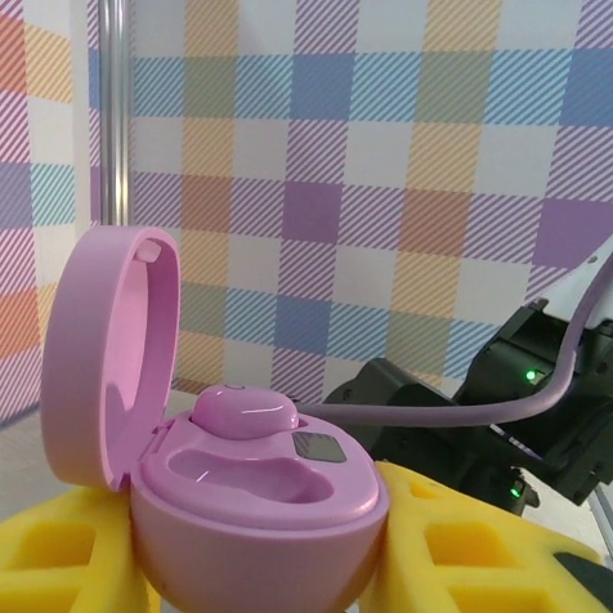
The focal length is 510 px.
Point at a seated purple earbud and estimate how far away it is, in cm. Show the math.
Pixel: (244, 410)
Endpoints: (192, 412), (296, 412)
Apparent size = 296 - 192 = 104 px
Real size ~ 1.9 cm
Depth = focal length * real size / apparent size = 510 * 1.9 / 104 = 9.3 cm
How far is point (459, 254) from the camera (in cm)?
69.7
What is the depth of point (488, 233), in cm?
67.9
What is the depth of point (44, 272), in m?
0.752
